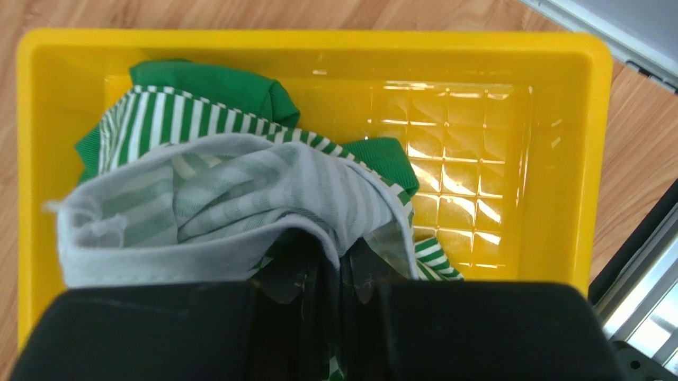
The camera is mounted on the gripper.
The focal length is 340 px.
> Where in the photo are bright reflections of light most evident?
Bright reflections are most evident on the exposed, glossy floor of the bin, towards the right.
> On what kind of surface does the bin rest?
The bin rests on a surface with a wood-grain appearance.
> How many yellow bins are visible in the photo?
One yellow bin
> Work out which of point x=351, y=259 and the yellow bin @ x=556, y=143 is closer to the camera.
point x=351, y=259
